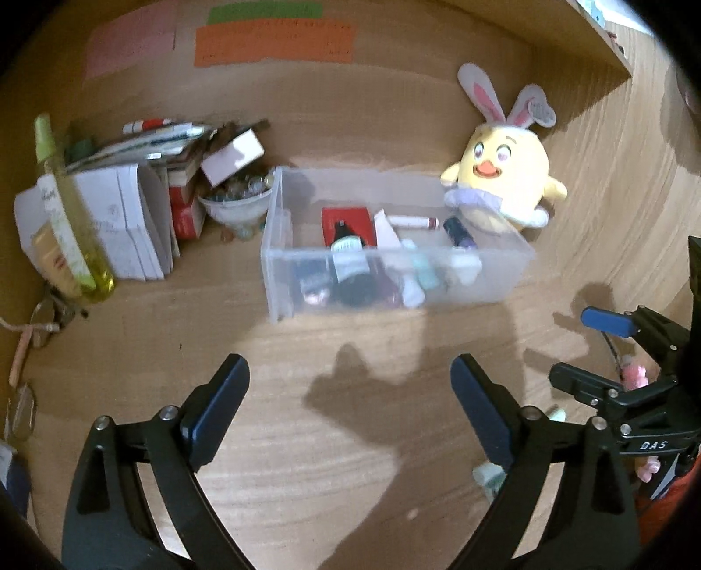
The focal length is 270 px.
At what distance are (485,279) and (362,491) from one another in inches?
8.45

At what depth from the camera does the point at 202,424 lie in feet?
0.21

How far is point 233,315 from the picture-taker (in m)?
0.23

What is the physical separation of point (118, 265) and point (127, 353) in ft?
0.36

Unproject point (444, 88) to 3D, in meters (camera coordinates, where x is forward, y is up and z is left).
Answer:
(0.322, 0.305, -0.148)

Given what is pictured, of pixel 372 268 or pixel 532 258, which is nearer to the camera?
pixel 372 268

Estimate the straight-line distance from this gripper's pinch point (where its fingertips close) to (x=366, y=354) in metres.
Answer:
0.09

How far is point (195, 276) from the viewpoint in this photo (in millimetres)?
258

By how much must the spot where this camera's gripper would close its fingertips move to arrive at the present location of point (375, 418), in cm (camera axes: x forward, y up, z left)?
(4.8, -6.4, -1.9)

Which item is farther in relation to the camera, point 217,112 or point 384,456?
point 217,112

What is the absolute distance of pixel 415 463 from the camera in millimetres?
154

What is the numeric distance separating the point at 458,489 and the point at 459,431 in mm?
48

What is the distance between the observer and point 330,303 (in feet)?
0.76

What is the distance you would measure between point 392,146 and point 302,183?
0.576 ft

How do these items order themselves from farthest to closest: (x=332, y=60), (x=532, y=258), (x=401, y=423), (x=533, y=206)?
(x=533, y=206), (x=332, y=60), (x=532, y=258), (x=401, y=423)

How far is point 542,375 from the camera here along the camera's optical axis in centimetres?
21.0

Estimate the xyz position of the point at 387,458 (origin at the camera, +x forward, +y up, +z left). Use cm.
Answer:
(15.7, -12.1, -2.6)

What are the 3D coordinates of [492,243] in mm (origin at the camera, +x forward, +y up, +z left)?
(296, 49, -175)

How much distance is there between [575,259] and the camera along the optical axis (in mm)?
313

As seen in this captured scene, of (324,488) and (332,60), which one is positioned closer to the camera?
(324,488)

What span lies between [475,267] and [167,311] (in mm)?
297

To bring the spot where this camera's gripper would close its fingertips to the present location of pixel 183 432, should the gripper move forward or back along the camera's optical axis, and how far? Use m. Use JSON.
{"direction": "back", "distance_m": 0.071}

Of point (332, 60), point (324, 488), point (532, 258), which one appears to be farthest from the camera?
point (332, 60)

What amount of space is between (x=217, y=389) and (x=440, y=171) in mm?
472

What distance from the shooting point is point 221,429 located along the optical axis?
0.08 m

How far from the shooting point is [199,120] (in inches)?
10.69

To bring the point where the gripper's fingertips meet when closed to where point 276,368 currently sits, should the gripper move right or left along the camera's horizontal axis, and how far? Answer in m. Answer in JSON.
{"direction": "left", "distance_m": 0.058}
